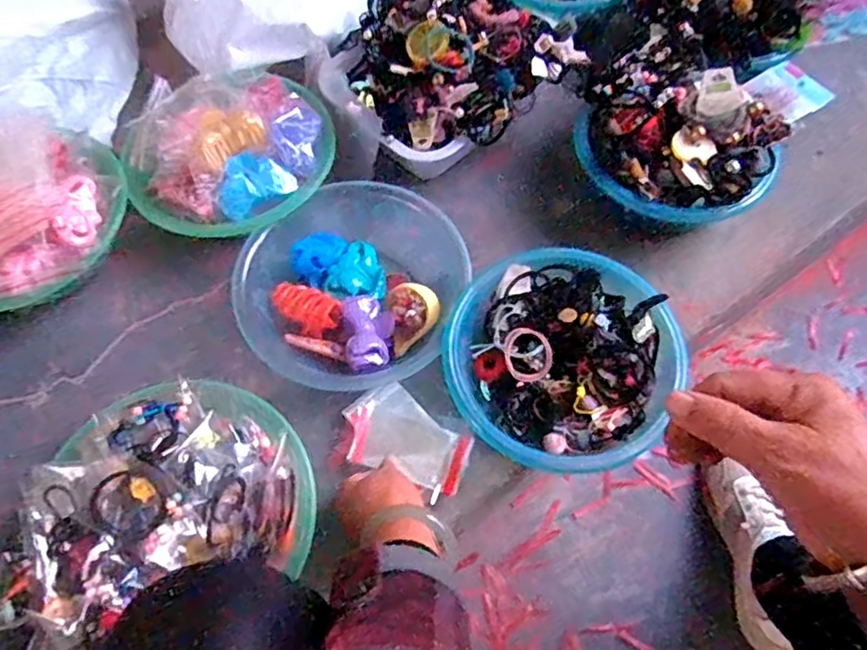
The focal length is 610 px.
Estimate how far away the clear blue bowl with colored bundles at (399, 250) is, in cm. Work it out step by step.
Edges: (230, 281), (471, 281)
True size ≈ 26.1 cm
Apparent size = 471 - 230 = 241 px
Distance = focal length × true size / apparent size = 610 × 26.1 / 241 = 66.1 cm
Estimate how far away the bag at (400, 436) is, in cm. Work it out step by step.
Edges: (342, 412), (462, 474)
True size ≈ 13.5 cm
Apparent size = √((462 - 342)² + (474 - 412)²) = 135 px
Distance = focal length × true size / apparent size = 610 × 13.5 / 135 = 61.0 cm
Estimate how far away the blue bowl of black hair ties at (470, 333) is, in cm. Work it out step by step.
Edges: (442, 359), (689, 359)
True size ≈ 24.4 cm
Apparent size = 689 - 442 = 247 px
Distance = focal length × true size / apparent size = 610 × 24.4 / 247 = 60.3 cm
